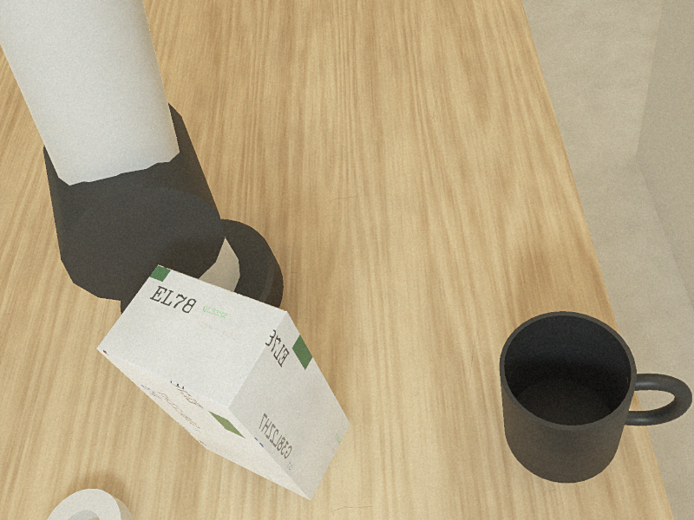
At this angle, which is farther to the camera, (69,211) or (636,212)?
(636,212)

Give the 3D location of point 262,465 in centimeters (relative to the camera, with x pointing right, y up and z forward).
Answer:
(-5.8, -14.1, 46.4)

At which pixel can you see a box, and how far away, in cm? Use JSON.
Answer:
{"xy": [231, 377], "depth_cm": 36.5}

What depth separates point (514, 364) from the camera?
45.2cm

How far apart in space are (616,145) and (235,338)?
1.316m

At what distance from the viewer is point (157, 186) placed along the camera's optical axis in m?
0.426

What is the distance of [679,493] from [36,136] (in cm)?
106.0

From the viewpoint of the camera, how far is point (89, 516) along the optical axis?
516mm

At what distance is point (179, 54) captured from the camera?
85.0 cm

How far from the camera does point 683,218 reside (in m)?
1.211

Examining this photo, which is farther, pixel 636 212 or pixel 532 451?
pixel 636 212

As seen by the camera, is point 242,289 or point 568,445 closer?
point 568,445

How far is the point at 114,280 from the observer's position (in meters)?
0.469

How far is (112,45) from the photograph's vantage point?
1.216 ft

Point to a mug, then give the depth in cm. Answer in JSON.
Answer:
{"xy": [574, 390], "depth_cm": 49.1}

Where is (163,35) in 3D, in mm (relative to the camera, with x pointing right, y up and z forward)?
(-239, 293, 883)

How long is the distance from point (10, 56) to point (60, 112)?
0.038 metres

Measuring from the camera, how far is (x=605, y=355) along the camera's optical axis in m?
0.437

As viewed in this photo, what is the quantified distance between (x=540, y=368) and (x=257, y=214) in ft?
1.030
